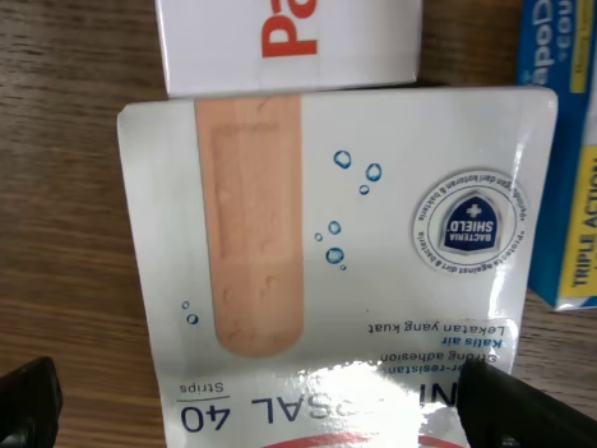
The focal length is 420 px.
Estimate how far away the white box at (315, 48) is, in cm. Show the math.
Physical size ≈ 5.3 cm
Opposite edges: (162, 48), (419, 48)
Size in pixels = 419 - 162 = 257 px
Depth = focal length × physical size / size in pixels = 420 × 5.3 / 257 = 8.7 cm
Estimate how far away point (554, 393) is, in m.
0.13
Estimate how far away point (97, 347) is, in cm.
12.8
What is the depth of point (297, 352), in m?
0.09
